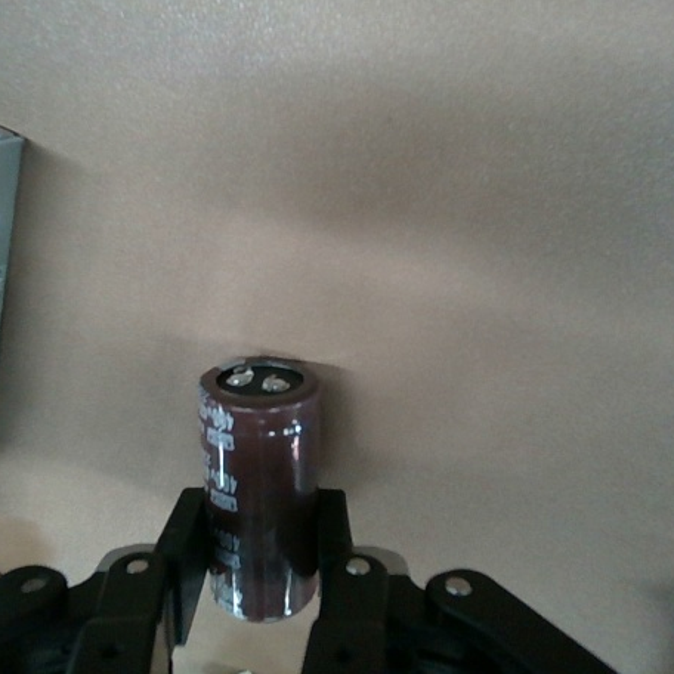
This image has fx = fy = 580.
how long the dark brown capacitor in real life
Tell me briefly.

Approximately 6.7 cm.

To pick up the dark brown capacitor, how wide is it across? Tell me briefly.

Looks like 2.7 cm.

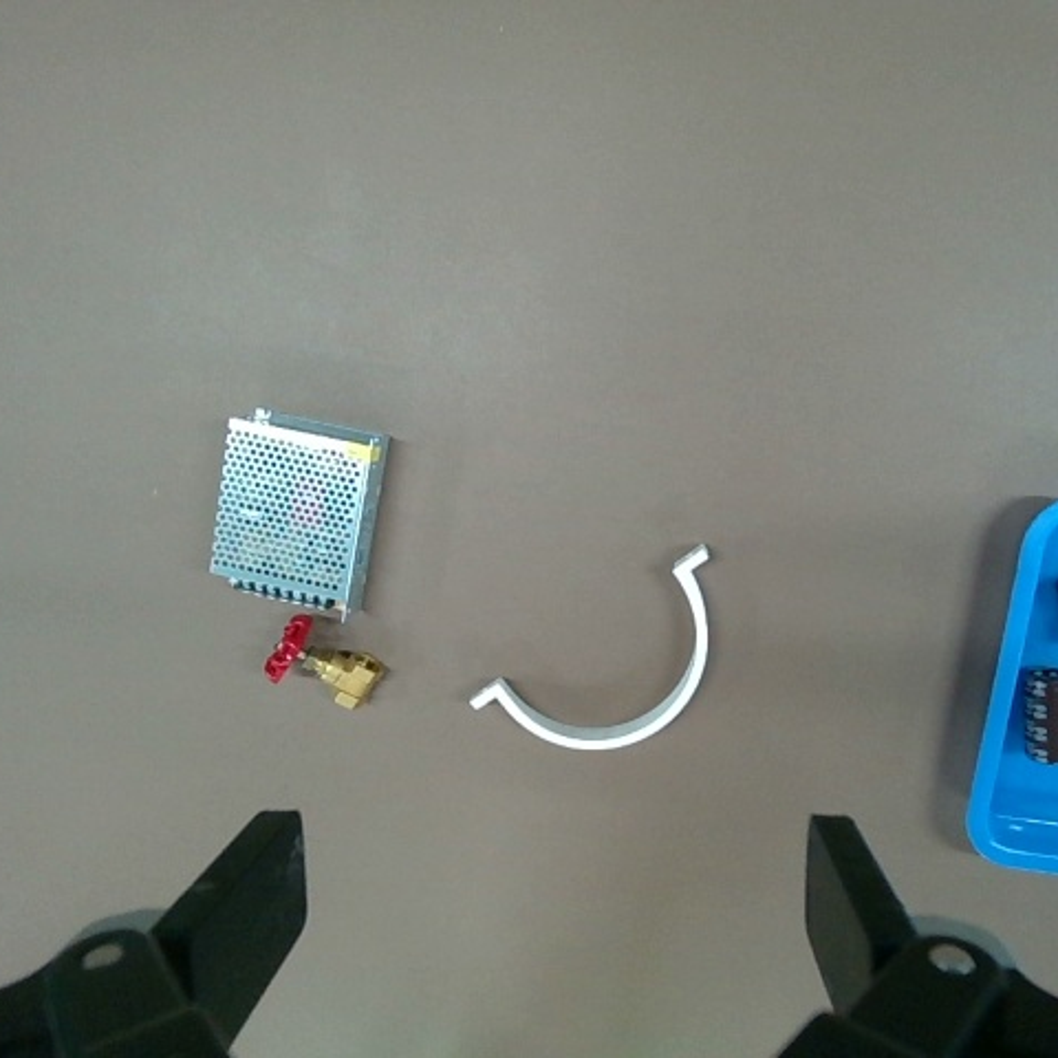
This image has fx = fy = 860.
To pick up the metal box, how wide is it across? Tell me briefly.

Looks like 10.5 cm.

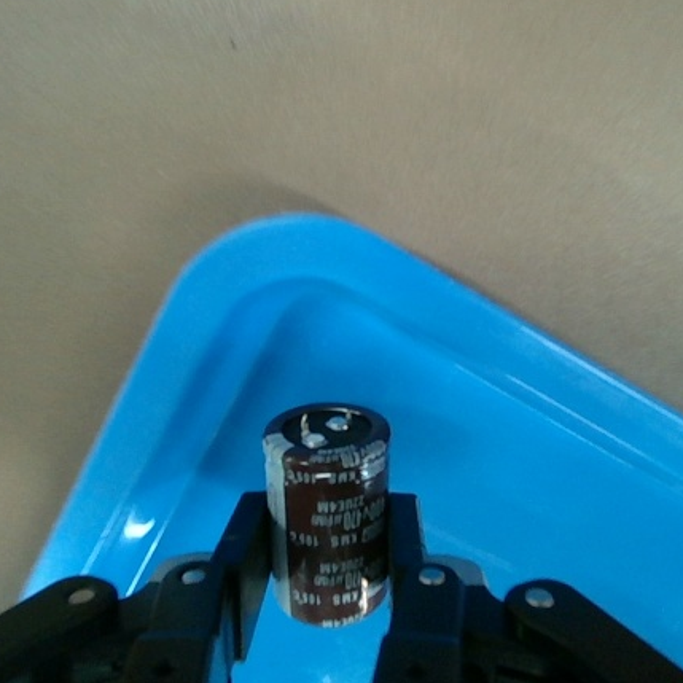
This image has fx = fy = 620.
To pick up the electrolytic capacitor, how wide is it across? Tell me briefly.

Looks like 2.7 cm.

